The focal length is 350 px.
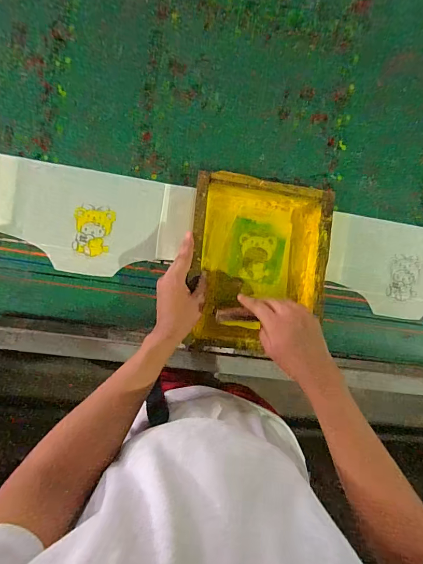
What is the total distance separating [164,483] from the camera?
31.4 cm

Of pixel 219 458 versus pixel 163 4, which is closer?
pixel 219 458

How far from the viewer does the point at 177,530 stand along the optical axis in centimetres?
25.5

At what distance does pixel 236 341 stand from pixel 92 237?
31.4cm

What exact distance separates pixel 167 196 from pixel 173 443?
17.02 inches

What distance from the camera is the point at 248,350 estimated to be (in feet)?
2.02

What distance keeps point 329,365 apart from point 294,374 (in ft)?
0.17

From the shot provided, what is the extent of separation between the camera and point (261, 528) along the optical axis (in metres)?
0.28

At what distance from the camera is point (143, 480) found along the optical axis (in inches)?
12.71

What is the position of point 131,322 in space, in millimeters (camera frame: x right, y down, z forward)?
(-145, 76, 648)

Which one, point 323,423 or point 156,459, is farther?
point 323,423

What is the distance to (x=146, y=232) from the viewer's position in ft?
2.12

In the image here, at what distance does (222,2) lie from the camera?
0.70 meters

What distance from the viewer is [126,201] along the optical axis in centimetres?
66.0

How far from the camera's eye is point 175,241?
649mm

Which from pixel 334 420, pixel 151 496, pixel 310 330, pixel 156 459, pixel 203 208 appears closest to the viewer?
pixel 151 496

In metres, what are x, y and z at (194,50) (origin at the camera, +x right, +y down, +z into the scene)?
(-0.030, -0.435, 0.721)

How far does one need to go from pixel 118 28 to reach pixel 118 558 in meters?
0.81

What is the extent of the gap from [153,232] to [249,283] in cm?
19.5

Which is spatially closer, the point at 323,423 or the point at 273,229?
the point at 323,423

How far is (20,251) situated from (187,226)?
0.967 ft

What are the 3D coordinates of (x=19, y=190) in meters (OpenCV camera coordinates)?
(-0.329, -0.154, 0.643)

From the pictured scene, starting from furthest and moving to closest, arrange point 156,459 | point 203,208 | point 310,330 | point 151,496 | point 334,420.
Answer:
point 203,208 > point 310,330 > point 334,420 > point 156,459 > point 151,496
